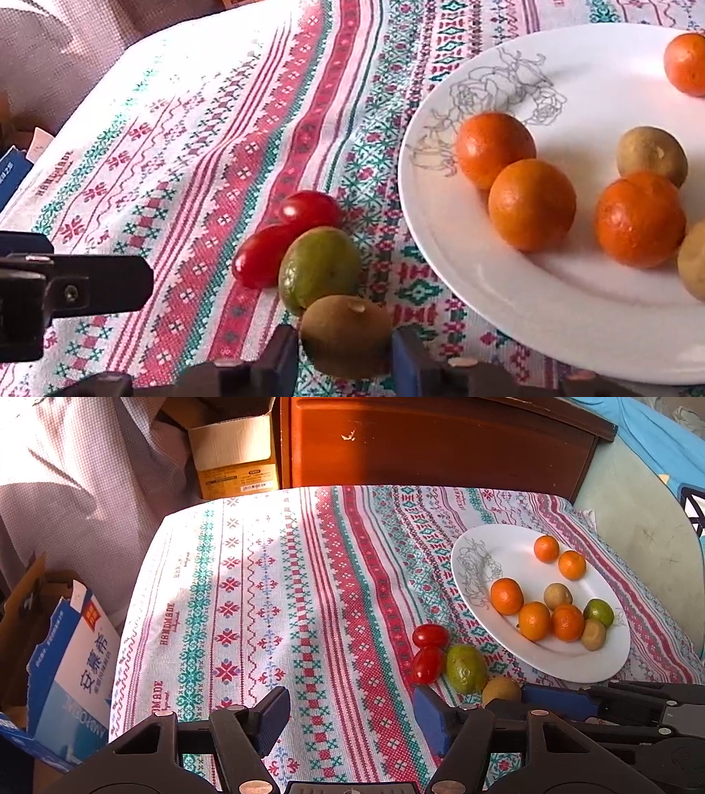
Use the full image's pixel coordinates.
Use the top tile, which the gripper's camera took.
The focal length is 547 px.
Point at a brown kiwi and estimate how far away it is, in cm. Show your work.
Pixel: (344, 333)
Opposite edges: (346, 295), (346, 380)
Apparent span = 380 − 295 = 85 px
Actual span ≈ 2.3 cm
Distance = focal length × actual span ÷ apparent span = 547 × 2.3 ÷ 85 = 14.8 cm
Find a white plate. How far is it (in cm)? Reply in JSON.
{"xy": [627, 333], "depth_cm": 14.4}
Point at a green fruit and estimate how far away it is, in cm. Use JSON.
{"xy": [319, 268], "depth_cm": 18.6}
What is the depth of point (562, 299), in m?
0.16
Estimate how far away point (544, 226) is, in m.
0.17
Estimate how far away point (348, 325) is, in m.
0.14
